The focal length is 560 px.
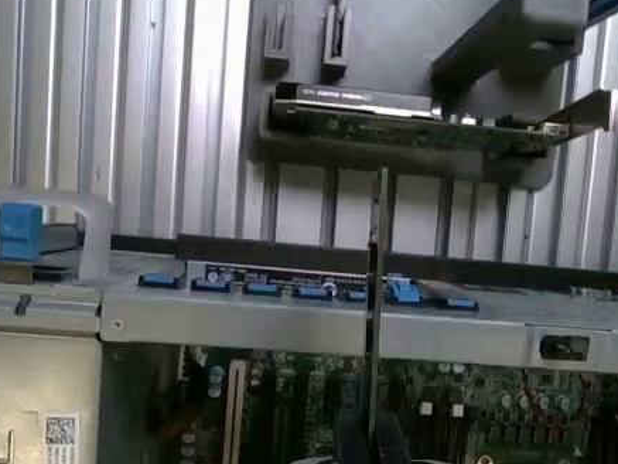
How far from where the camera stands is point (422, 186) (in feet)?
1.239

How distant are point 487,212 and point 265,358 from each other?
180 millimetres

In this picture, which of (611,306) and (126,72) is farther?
(126,72)

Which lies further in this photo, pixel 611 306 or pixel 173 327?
pixel 611 306

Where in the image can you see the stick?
[376,290]

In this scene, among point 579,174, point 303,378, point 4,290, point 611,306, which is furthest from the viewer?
point 579,174

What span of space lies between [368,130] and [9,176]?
0.744 feet

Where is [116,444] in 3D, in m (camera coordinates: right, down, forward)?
(-0.082, 0.090, 0.232)

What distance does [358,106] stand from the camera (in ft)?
0.956

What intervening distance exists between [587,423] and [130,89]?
37.6 cm

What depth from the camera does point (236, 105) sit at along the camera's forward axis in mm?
367

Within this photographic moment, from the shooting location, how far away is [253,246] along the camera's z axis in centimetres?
35.4

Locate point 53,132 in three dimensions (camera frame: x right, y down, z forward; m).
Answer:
(-0.162, -0.063, 0.358)

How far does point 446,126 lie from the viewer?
299 mm

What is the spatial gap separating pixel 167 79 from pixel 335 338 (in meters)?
0.233

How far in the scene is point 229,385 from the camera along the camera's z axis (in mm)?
342

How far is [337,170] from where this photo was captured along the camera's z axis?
14.67 inches

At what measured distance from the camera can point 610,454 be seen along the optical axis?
36.8cm
